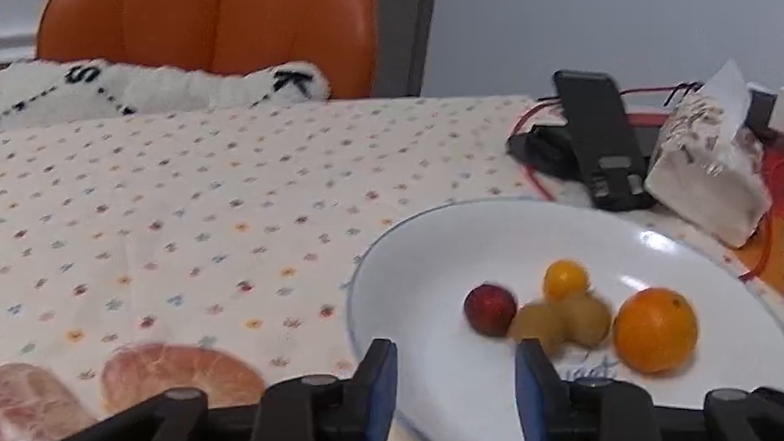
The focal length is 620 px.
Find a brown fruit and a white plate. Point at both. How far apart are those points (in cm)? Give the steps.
Brown fruit: at (588, 317), depth ≈ 28.5 cm
White plate: at (412, 283), depth ≈ 28.6 cm
Offset in the image plane ≈ 8.4 cm
Depth offset = 28.6 - 28.5 = 0.1 cm
Distance = √(offset in the image plane² + depth offset²) = √(8.4² + 0.1²) = 8.4 cm
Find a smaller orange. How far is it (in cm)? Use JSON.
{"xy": [657, 321], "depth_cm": 26.8}
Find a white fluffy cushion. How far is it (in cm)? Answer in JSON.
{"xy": [27, 94], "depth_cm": 61.6}
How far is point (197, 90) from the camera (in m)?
0.68
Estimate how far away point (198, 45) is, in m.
0.77
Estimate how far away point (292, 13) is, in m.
0.74
